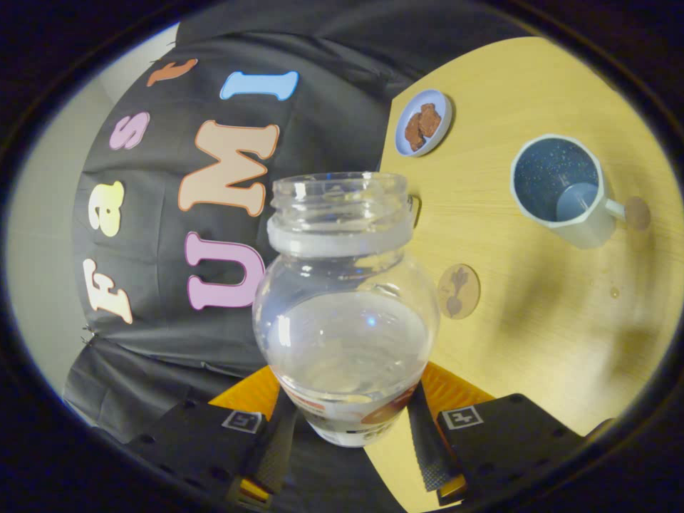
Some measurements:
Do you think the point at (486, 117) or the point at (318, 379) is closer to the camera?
the point at (318, 379)

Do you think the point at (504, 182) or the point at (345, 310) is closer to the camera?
the point at (345, 310)

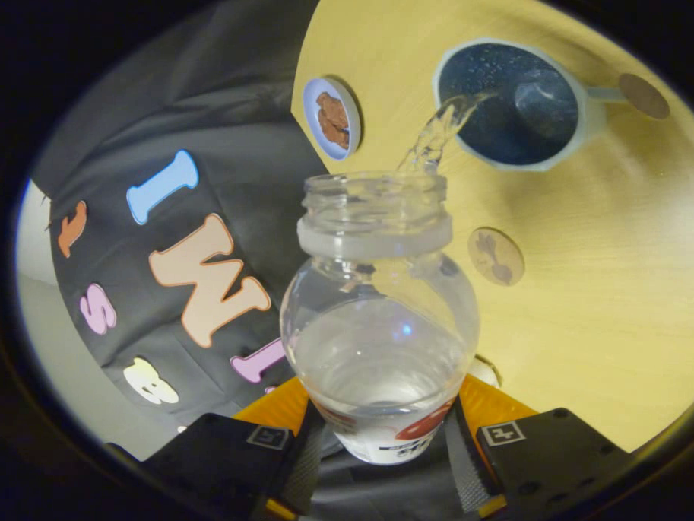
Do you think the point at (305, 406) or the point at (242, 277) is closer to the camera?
the point at (305, 406)

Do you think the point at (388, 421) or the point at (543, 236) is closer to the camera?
the point at (388, 421)

